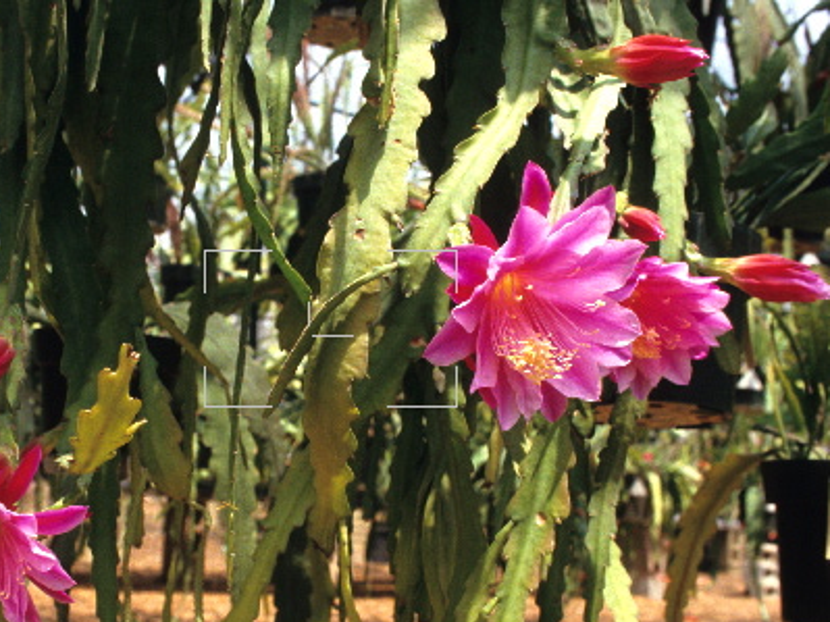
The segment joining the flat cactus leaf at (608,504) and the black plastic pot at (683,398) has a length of 0.315 m.
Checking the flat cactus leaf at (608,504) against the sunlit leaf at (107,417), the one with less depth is the sunlit leaf.
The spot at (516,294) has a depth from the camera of 1.024 m.
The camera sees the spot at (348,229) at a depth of 1.070 m.
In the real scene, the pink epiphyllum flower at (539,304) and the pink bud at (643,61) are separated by 0.167 m, point to point.
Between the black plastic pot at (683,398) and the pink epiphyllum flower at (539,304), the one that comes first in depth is the pink epiphyllum flower.
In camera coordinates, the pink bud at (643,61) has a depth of 1.082 m.
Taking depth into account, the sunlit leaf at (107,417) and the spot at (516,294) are 0.246 m apart.
